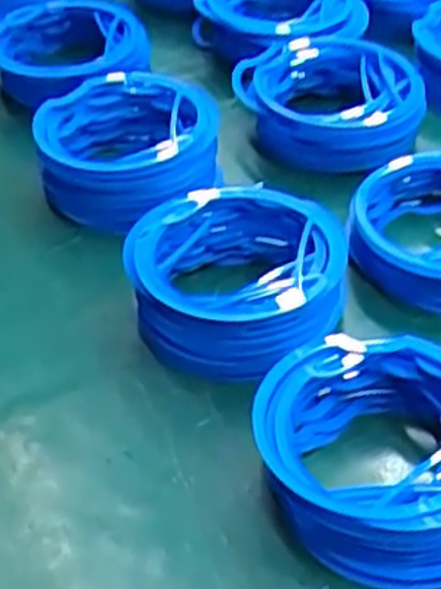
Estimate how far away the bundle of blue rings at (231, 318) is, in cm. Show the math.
Edges: (123, 264), (347, 264)
Physical span ≈ 10.6 cm
Span in pixels = 347 - 123 = 224 px
Focal length ≈ 910 px
Distance from the camera = focal length × physical span / span in pixels = 910 × 10.6 / 224 = 43.1 cm
